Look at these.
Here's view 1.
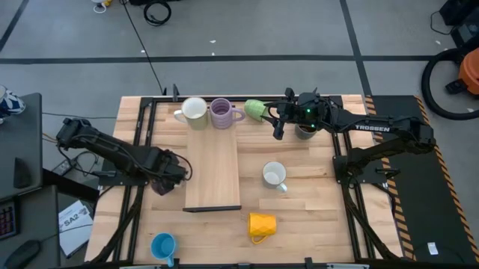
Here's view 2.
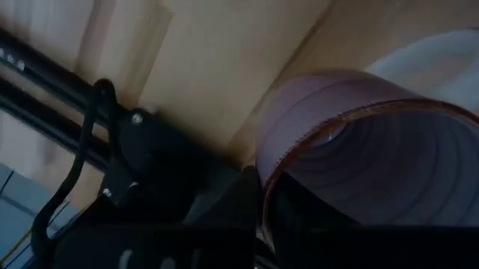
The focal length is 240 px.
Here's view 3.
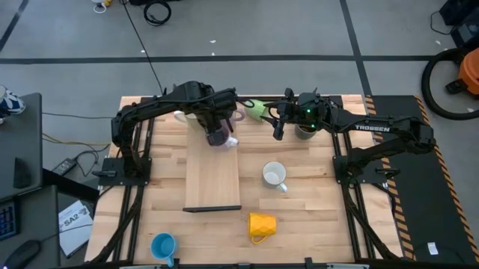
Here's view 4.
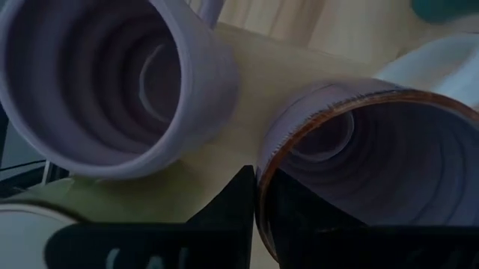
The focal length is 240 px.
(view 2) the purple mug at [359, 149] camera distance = 154 millimeters
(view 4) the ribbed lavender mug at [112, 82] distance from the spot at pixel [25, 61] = 46 millimeters
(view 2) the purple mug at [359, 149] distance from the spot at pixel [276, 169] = 95 millimeters
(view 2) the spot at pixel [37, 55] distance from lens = 229 millimeters
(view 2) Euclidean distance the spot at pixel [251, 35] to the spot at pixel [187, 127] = 104 millimeters
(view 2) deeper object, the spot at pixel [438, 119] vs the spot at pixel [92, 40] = The spot at pixel [92, 40]
